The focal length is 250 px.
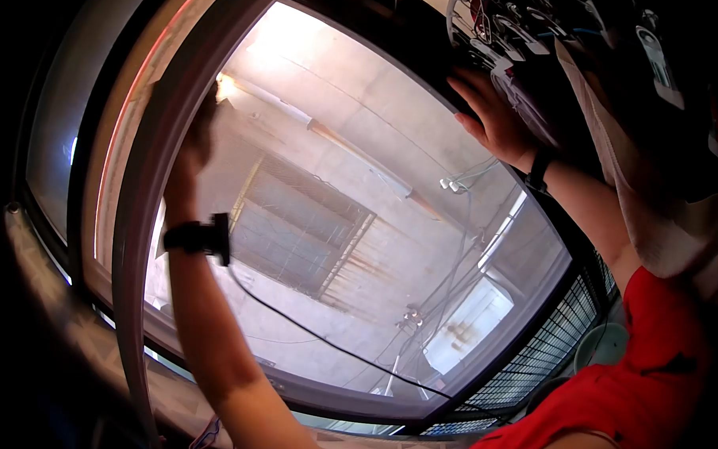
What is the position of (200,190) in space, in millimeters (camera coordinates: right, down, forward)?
(-1475, -325, 1907)

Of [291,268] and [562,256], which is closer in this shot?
[562,256]

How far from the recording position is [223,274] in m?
1.713

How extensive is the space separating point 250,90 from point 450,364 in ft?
10.595

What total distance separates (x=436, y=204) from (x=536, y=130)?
1761mm

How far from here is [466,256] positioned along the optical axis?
2.038 m

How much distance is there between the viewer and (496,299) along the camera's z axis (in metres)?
2.192

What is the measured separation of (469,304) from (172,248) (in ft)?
8.850

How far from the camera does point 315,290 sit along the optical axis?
2108 millimetres

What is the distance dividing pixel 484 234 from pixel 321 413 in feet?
6.613

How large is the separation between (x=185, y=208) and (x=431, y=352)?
2.799 m

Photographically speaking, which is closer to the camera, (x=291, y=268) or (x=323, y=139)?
(x=323, y=139)

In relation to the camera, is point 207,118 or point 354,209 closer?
point 207,118

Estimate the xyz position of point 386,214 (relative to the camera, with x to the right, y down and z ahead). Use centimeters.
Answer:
(22.3, -8.1, 198.6)

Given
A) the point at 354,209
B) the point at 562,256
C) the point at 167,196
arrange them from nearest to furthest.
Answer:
the point at 167,196 < the point at 562,256 < the point at 354,209

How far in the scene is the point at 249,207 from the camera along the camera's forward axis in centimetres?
181.3

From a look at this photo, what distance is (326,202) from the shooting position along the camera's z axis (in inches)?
75.07

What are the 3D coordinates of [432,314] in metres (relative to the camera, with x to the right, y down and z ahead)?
(0.687, 0.846, 2.125)

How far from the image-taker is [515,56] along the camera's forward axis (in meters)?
0.161

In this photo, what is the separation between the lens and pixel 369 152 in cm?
172.8

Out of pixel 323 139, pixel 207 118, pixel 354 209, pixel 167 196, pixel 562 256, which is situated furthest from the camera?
pixel 354 209

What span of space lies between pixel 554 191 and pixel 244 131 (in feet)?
6.099

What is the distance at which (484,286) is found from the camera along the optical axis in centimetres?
229.8
